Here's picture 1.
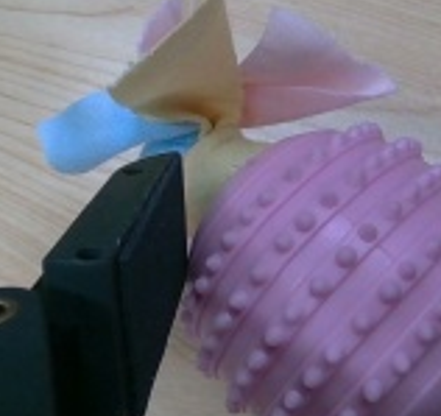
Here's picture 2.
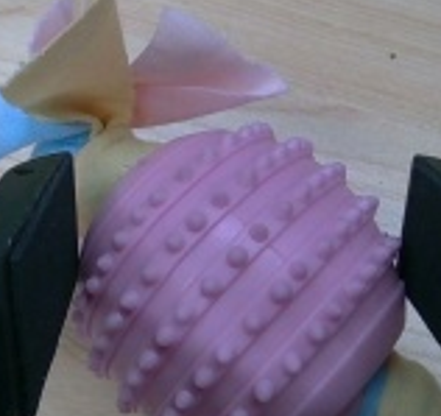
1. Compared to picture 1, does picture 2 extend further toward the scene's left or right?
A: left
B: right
B
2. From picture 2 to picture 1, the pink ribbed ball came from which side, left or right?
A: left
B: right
A
